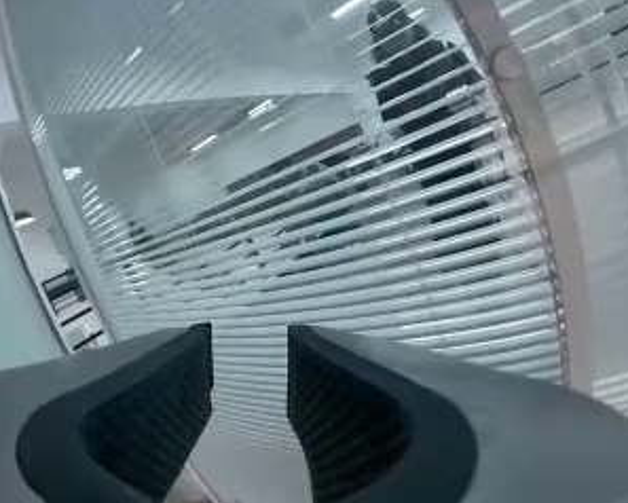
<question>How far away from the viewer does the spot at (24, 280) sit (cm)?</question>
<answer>122.9cm.</answer>
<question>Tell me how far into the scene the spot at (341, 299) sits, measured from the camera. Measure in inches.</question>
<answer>Roughly 17.6in from the viewpoint.</answer>
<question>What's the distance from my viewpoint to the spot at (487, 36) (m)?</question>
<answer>I'd estimate 0.242m.</answer>
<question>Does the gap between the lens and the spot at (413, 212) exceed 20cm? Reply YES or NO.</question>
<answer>YES</answer>
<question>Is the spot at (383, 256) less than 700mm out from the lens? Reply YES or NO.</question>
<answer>YES</answer>
